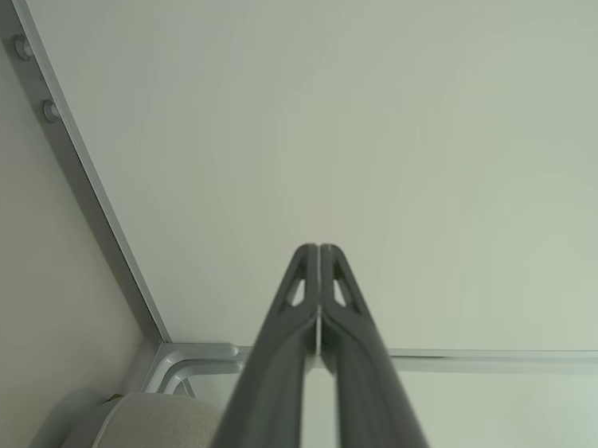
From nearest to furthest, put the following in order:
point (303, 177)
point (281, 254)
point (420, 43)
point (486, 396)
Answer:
1. point (420, 43)
2. point (303, 177)
3. point (281, 254)
4. point (486, 396)

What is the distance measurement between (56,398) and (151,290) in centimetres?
24.6

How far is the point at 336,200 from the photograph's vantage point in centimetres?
63.3

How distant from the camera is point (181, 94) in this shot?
56.1cm

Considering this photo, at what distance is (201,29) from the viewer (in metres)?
0.510

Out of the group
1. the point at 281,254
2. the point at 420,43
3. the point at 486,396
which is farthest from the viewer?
the point at 486,396

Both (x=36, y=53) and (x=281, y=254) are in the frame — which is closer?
(x=36, y=53)

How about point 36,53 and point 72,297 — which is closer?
point 36,53

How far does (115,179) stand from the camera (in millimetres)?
653

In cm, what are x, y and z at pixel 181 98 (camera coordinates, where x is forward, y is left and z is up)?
(56.4, 16.8, 18.1)

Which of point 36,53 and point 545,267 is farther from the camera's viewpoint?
point 545,267

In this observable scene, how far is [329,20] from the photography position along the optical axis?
0.488 metres

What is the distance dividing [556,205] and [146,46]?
639 millimetres

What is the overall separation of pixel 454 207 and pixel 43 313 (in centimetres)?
68.7

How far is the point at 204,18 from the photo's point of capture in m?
0.503

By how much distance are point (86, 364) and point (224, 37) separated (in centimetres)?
63.1

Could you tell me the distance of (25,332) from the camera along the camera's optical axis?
59.1cm

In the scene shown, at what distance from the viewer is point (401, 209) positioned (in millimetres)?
626

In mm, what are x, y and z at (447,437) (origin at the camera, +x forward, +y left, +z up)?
(946, -375, -540)

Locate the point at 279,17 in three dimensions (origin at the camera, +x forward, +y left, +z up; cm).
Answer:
(49.2, 2.3, 26.1)

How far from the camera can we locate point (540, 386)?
80.1cm

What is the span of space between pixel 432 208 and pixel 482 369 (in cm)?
41.2

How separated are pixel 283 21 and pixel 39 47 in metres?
0.348
